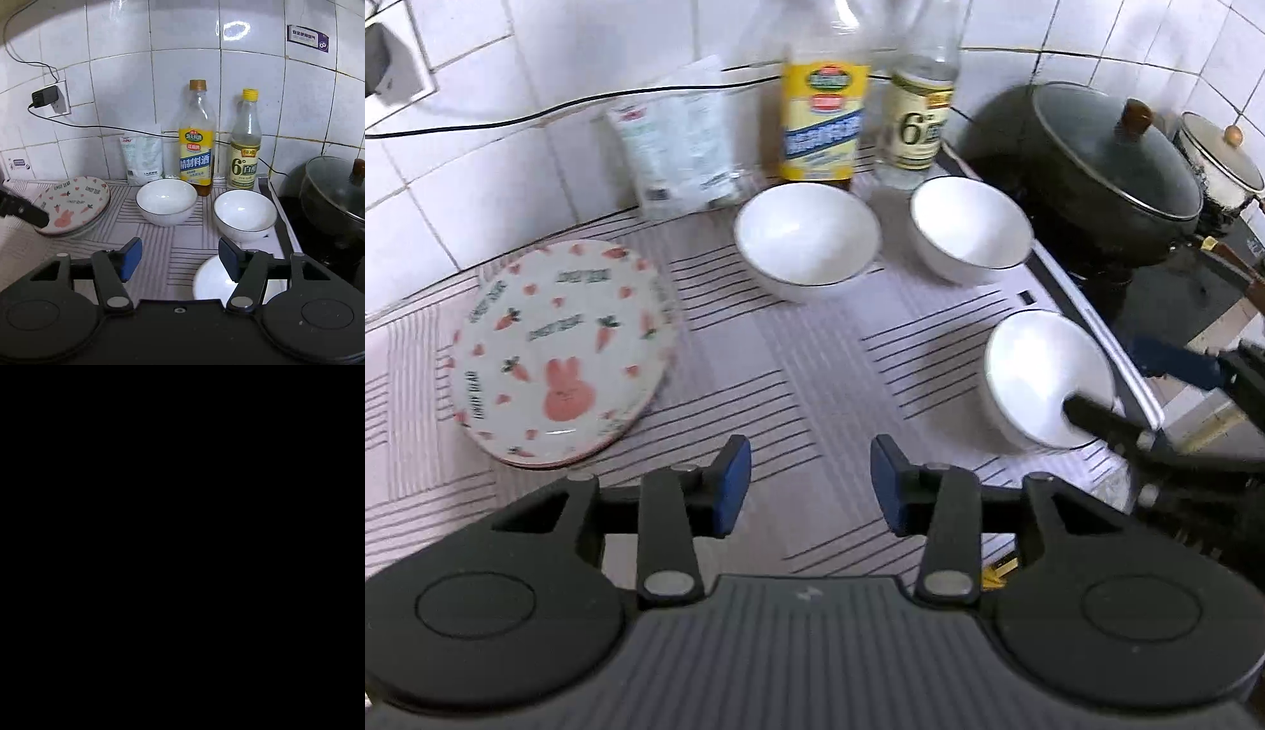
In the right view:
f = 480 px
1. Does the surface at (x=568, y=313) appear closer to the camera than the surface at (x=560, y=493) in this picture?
No.
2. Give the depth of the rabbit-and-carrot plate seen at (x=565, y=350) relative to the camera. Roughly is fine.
About 0.34 m.
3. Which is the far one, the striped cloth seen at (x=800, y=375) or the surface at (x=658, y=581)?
The striped cloth seen at (x=800, y=375).
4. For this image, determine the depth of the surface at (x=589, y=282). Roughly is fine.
About 0.36 m.
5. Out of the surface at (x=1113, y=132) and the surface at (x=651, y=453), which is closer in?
The surface at (x=651, y=453).
